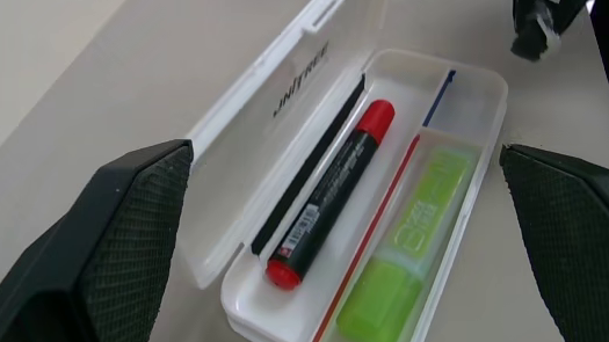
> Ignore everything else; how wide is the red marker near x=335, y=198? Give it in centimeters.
I'd put it at 1.6 centimeters.
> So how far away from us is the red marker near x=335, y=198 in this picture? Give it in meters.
Roughly 0.229 meters from the viewpoint.
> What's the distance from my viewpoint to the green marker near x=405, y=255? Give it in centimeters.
Its depth is about 20.8 centimeters.
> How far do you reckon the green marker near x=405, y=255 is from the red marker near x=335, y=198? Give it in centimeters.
About 4.4 centimeters apart.
